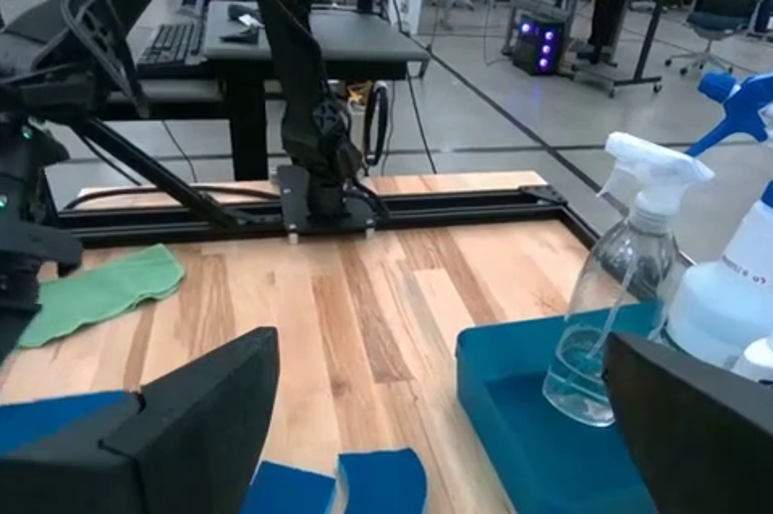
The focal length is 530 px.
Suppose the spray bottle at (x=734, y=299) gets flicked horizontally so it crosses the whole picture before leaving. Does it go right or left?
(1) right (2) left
(2)
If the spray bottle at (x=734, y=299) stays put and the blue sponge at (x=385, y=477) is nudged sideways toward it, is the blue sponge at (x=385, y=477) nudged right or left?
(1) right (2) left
(1)
